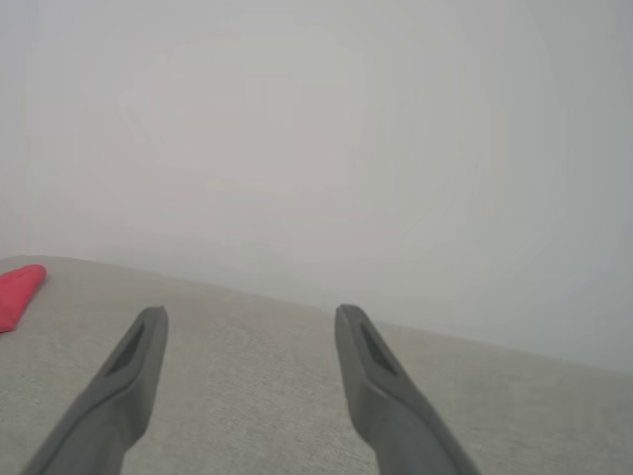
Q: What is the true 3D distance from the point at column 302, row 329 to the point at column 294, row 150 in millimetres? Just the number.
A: 235
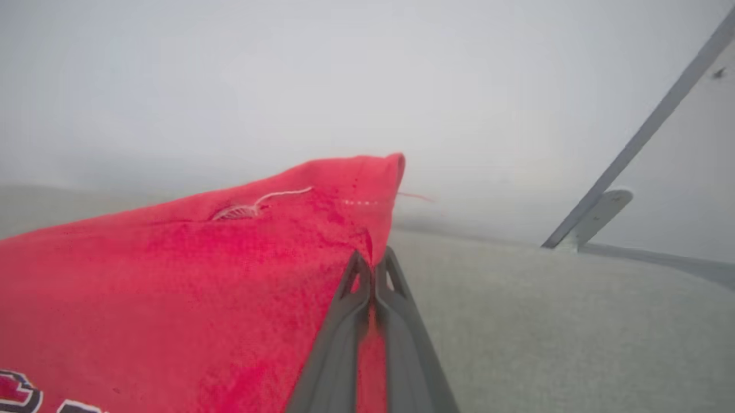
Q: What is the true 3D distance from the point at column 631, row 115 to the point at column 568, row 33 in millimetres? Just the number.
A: 115
